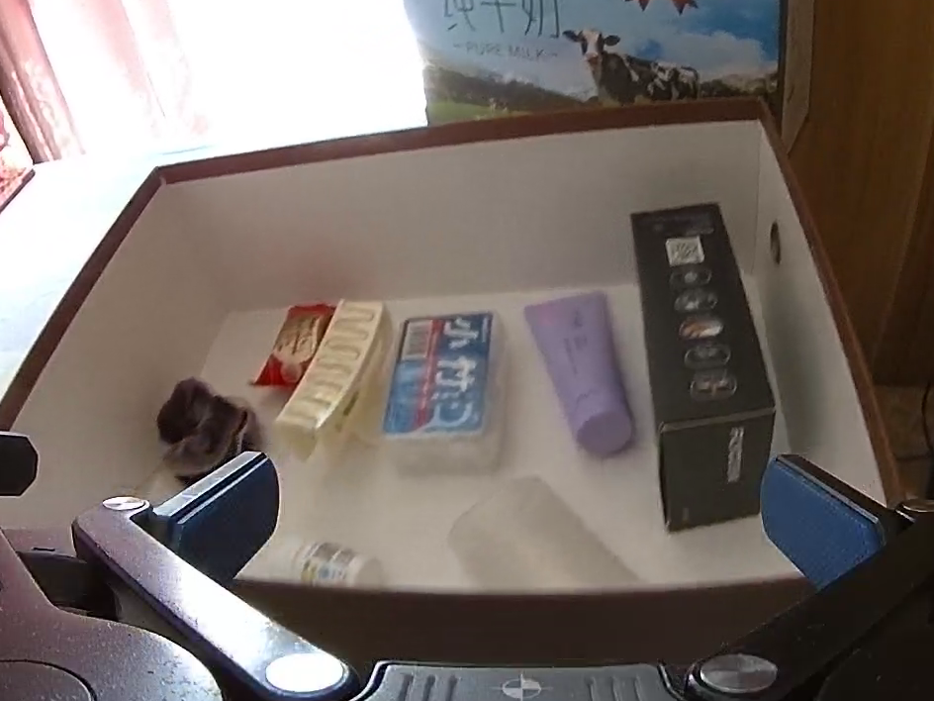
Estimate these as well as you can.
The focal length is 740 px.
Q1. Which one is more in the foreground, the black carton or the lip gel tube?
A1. The black carton

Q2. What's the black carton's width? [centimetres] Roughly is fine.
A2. 4 centimeters

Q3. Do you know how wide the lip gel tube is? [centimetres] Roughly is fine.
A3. 3 centimeters

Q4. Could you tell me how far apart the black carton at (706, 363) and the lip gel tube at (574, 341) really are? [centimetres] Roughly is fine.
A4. 11 centimeters

